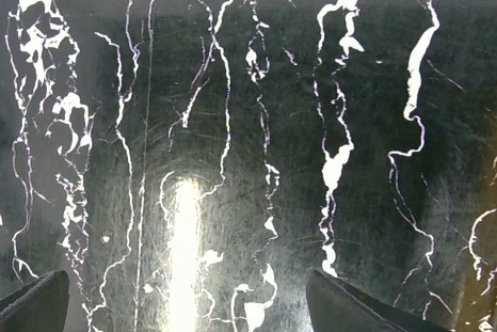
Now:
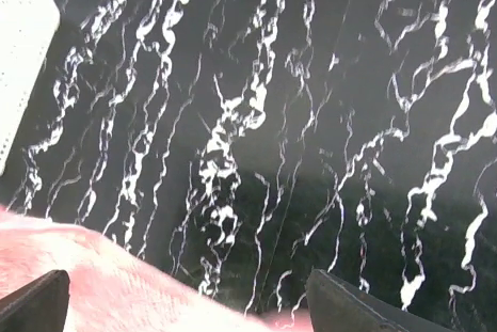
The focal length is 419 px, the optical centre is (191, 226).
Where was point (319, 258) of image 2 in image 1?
[206, 145]
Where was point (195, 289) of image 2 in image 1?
[61, 219]
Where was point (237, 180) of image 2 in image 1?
[74, 49]
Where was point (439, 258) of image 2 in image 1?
[372, 112]
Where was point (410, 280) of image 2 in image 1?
[333, 153]
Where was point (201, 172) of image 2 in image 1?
[22, 47]
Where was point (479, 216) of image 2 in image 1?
[426, 31]
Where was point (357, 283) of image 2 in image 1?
[264, 170]
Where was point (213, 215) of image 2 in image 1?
[56, 109]
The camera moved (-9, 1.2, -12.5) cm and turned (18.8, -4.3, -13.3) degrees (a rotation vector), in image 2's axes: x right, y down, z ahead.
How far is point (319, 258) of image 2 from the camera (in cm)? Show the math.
Match in image 1: (206, 145)
Lens distortion: small
With the camera's turn undone = (206, 145) rotated by (-18.8, 4.3, 13.3) degrees = (240, 292)
Parallax in x = 240 − 319 = -79 px
Pixels from centre = 240 − 191 = 49 px
Depth = (focal length × move right − pixels from centre × move ahead) / parallax = (419 × (-9) − 49 × (-12.5)) / (-79) = (-3771 − (-612.5)) / (-79) = -3158.5 / (-79) = 40.0 cm
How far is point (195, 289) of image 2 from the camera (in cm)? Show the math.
Match in image 1: (61, 219)
Lens distortion: small
With the camera's turn undone = (61, 219) rotated by (-18.8, 4.3, 13.3) degrees = (79, 331)
Parallax in x = 79 − 195 = -116 px
Pixels from centre = 79 − 191 = -112 px
Depth = (focal length × move right − pixels from centre × move ahead) / parallax = (419 × (-9) − (-112) × (-12.5)) / (-116) = (-3771 − 1400) / (-116) = -5171 / (-116) = 44.6 cm
